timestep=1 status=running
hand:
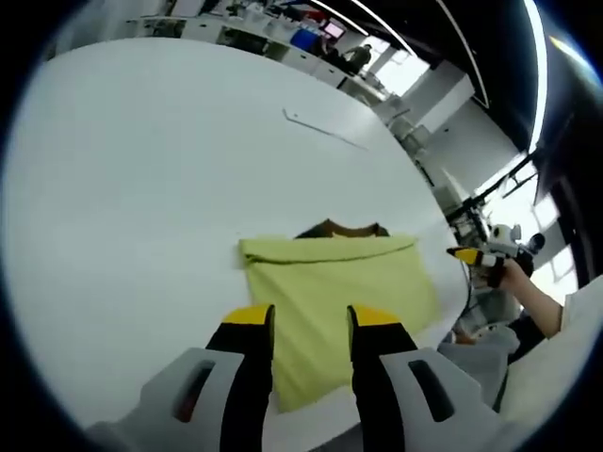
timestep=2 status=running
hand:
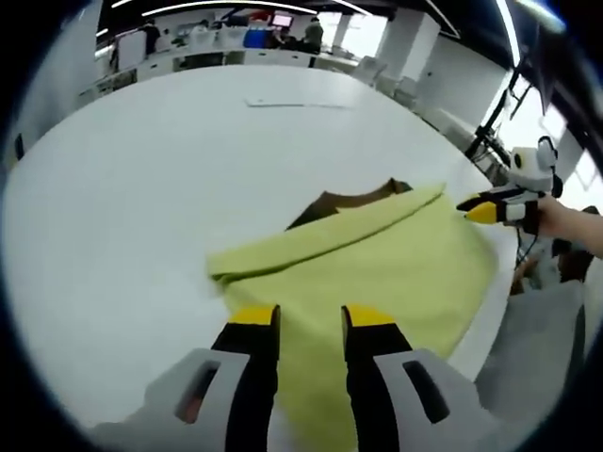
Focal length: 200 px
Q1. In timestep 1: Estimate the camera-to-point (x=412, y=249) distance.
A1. 40.3 cm

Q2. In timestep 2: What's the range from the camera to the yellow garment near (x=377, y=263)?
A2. 17.7 cm

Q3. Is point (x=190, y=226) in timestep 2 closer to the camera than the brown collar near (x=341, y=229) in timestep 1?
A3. yes

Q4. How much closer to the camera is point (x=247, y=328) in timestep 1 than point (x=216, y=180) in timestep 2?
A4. 12.2 cm

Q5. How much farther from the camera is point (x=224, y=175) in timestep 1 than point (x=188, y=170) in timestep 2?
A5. 3.9 cm

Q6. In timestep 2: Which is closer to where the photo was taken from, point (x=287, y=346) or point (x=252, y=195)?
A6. point (x=287, y=346)

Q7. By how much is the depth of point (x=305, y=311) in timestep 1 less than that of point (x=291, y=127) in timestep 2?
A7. 11.7 cm

